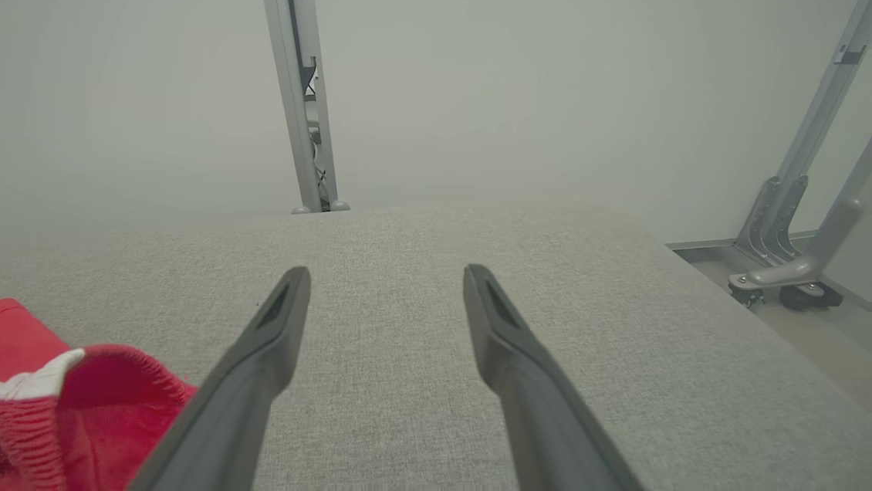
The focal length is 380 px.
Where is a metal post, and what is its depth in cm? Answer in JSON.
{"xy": [296, 89], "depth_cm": 64.9}
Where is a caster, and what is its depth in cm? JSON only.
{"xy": [790, 282], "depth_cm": 71.7}
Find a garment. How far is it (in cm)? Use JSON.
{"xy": [5, 397], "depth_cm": 12.2}
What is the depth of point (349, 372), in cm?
23.3
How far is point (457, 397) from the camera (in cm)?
21.7
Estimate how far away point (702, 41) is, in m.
0.64
